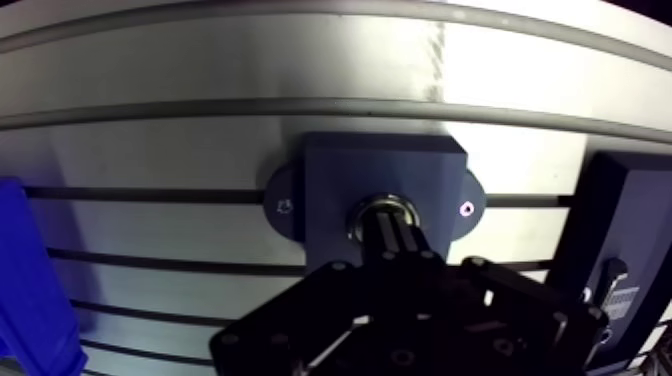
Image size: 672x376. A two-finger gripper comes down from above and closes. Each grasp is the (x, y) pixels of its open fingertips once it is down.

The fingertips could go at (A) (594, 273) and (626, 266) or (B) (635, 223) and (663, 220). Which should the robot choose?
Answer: A

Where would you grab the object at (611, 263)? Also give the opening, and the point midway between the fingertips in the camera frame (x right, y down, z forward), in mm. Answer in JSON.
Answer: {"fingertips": [[587, 273], [630, 268]], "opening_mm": 46, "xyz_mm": [212, 58, 219]}

